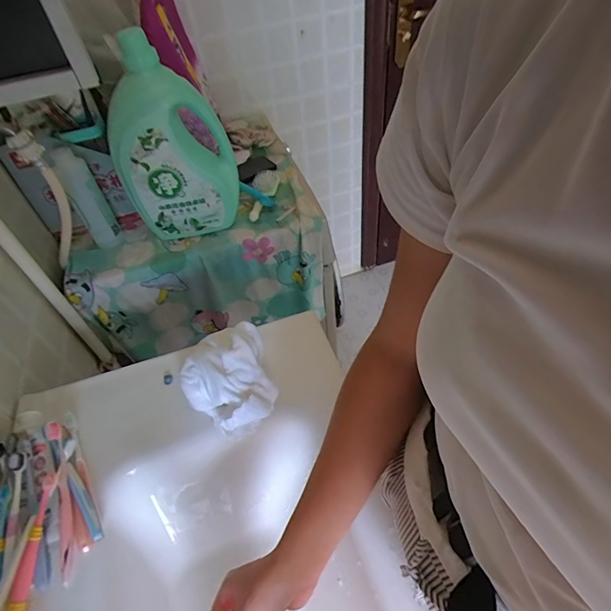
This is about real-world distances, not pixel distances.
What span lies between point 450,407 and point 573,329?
0.246ft

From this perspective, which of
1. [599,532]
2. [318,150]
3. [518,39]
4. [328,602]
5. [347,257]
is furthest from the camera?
[347,257]

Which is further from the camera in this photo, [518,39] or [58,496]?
[58,496]

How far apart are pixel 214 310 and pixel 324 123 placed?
0.804 m

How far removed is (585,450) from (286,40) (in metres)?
1.237

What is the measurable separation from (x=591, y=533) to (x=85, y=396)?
0.621 metres

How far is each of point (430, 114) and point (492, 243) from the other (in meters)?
0.083

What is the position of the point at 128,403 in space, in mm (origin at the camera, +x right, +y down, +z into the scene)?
(-262, 145, 588)

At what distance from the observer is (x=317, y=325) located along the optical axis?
697mm

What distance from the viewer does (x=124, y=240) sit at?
0.878 meters

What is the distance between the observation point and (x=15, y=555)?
1.425ft

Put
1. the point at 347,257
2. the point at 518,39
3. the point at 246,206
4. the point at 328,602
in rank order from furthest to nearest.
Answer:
the point at 347,257, the point at 246,206, the point at 328,602, the point at 518,39

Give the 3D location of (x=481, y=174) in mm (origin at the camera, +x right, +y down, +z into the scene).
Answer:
(81, -60, 183)

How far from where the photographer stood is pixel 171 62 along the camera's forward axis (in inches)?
28.29

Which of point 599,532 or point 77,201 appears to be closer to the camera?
point 599,532

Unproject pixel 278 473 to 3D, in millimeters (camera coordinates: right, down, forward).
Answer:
(-41, 249, 586)

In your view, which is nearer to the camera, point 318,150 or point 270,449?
point 270,449

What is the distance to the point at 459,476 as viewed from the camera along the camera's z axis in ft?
0.895

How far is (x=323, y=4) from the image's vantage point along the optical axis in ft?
3.523

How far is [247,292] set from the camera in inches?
36.79

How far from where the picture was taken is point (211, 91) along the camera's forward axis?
108.4cm

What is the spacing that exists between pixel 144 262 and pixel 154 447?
16.48 inches

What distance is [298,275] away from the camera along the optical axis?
0.947m
